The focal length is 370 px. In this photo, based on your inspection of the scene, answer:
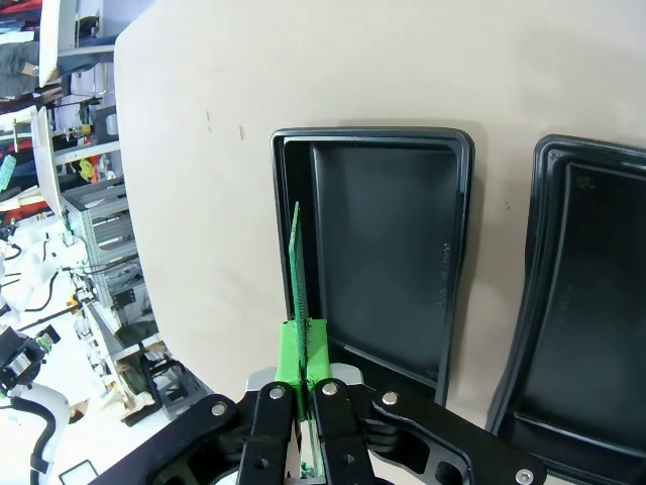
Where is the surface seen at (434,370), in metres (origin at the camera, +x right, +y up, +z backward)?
(0.078, -0.085, -0.244)

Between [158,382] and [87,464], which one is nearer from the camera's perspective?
[87,464]

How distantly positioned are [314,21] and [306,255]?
0.172m

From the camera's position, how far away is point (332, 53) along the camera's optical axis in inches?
8.70

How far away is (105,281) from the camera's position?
73.96 inches

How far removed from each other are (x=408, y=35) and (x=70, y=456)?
12.448 ft

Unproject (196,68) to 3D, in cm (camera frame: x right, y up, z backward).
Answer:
(-13.2, 18.8, -32.8)

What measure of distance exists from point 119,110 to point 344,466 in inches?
24.59

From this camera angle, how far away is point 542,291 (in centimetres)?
16.1

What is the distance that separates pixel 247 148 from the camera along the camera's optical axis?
1.015 feet

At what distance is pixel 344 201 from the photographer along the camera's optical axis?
0.831 feet

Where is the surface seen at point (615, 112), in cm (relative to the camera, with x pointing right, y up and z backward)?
(13.6, 6.5, -12.4)

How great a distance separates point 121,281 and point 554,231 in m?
2.336

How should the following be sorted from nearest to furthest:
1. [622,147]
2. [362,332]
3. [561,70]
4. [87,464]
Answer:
[622,147]
[561,70]
[362,332]
[87,464]

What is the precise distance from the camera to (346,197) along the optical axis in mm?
251

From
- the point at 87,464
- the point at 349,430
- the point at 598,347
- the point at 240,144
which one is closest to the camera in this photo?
the point at 349,430

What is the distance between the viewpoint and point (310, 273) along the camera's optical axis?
0.934 ft

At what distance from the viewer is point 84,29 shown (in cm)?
261.0

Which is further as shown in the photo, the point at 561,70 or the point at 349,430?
the point at 561,70

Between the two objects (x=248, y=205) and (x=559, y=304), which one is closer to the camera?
(x=559, y=304)

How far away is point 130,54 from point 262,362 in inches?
18.54

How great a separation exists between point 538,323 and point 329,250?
158mm

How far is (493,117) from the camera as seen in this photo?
0.169 metres
